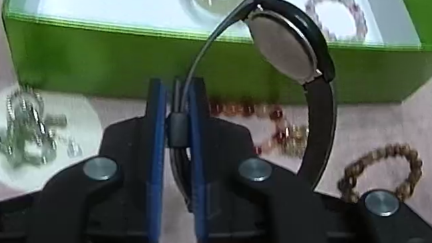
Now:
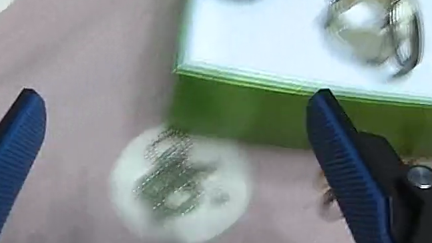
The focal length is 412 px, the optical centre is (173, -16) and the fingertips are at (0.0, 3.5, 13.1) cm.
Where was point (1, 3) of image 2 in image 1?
out of view
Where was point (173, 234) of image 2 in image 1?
[32, 183]
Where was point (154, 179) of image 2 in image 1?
[12, 132]
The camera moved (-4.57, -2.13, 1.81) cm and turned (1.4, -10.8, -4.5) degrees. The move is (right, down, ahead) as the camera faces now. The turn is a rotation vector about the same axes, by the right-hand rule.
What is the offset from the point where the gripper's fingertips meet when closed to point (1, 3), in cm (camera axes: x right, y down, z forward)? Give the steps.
Same point in image 1: out of view, so can't triangulate
Depth ≈ 26.4 cm
Right of the camera ≈ -11.8 cm
Down from the camera ≈ 1.2 cm
Offset = (right, down, depth) − fingertips = (-11.8, 1.2, 26.4) − (0.0, 3.5, 13.1) = (-11.8, -2.3, 13.3) cm
Between the fingers? no
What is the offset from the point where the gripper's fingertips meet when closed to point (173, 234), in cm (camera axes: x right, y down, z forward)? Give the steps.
Same point in image 1: (32, 183)
Lens distortion: too large to triangulate
Depth ≈ 18.1 cm
Right of the camera ≈ 0.0 cm
Down from the camera ≈ 12.7 cm
Offset = (right, down, depth) − fingertips = (0.0, 12.7, 18.1) − (0.0, 3.5, 13.1) = (0.0, 9.2, 5.0) cm
Between the fingers? no
